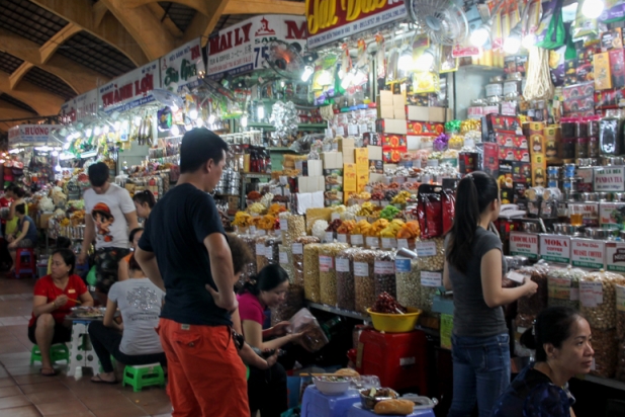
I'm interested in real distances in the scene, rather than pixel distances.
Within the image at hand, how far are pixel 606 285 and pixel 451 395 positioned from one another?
1.16m

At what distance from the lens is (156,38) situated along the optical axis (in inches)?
611

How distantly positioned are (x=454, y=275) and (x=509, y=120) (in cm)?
259

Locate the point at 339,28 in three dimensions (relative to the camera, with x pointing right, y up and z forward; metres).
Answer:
(0.26, 1.72, 6.46)

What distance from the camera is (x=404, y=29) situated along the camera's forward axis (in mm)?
6293

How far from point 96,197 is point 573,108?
4.90 m

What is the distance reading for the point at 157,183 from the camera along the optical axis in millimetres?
9488

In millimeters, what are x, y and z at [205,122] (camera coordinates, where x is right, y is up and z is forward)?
(-1686, 1350, 10649)

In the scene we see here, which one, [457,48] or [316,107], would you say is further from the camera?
[316,107]

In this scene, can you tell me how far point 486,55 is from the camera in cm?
857

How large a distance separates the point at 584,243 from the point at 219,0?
11832mm

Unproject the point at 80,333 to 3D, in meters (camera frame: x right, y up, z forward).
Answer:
(-1.85, -1.00, 5.37)

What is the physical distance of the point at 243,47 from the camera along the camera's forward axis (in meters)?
8.84

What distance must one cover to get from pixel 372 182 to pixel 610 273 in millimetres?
4196

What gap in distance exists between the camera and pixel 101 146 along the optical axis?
15.6 meters

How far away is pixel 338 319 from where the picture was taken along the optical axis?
192 inches

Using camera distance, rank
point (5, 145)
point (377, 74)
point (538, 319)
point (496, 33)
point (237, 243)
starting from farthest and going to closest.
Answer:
point (5, 145)
point (377, 74)
point (496, 33)
point (237, 243)
point (538, 319)

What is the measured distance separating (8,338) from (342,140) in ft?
13.3

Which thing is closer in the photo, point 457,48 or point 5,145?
point 457,48

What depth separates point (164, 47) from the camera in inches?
626

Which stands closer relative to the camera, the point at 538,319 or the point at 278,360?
the point at 538,319

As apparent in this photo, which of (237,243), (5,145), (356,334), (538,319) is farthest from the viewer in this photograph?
(5,145)

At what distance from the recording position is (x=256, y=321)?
3.71 metres
